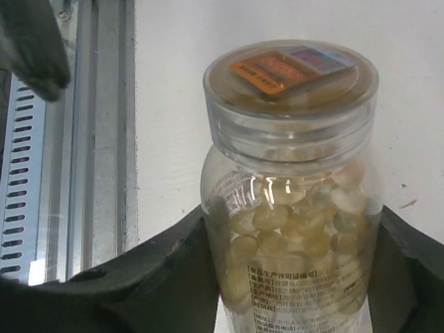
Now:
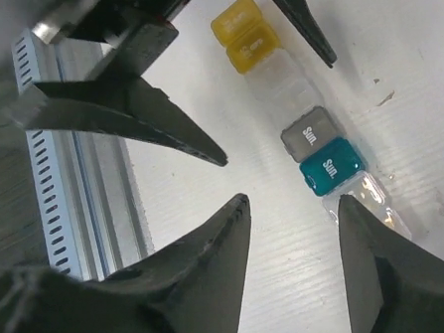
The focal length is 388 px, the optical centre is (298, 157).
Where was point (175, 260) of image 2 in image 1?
on the gripper
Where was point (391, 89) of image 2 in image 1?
[414, 197]
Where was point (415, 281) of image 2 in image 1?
on the gripper
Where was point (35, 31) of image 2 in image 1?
moved
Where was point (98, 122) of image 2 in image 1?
moved
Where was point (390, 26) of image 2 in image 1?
[424, 144]
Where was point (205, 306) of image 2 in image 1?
on the gripper
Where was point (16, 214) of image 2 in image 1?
out of view
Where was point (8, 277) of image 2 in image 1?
on the gripper
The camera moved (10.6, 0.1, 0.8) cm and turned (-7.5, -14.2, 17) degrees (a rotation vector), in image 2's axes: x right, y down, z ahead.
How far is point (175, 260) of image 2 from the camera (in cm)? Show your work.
Match in image 1: it moves with the camera, so can't triangulate
Depth ~ 8.5 cm
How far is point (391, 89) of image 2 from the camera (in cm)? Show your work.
Match in image 1: (414, 197)
Lens distortion: small
Without the rotation = (414, 197) rotated by (7.5, 14.2, -17) degrees = (528, 93)
Shift in x = 528 - 391 = 137 px
Pixels from centre = 528 - 298 = 230 px
Depth = (focal length * move right - pixels from centre * move ahead) / shift = (388 * 10.6 - 230 * 0.8) / 137 = (4112.8 - 184) / 137 = 3928.8 / 137 = 28.7 cm
